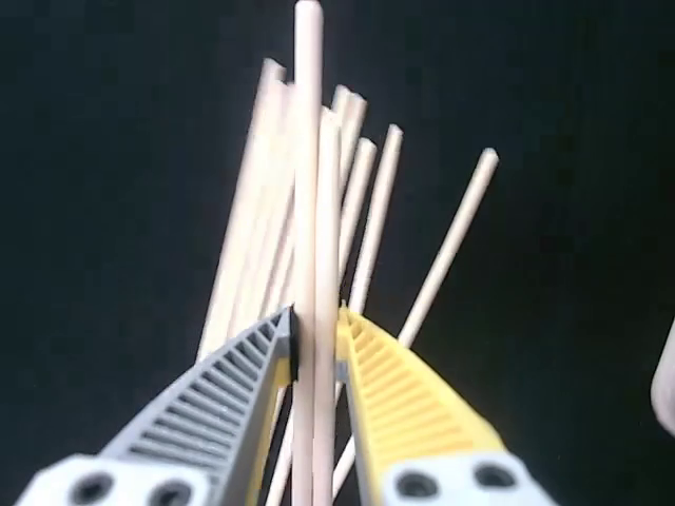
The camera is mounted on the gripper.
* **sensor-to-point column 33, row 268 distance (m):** 0.240
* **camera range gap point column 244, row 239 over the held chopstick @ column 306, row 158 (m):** 0.094
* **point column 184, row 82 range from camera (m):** 0.226
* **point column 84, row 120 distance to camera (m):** 0.235
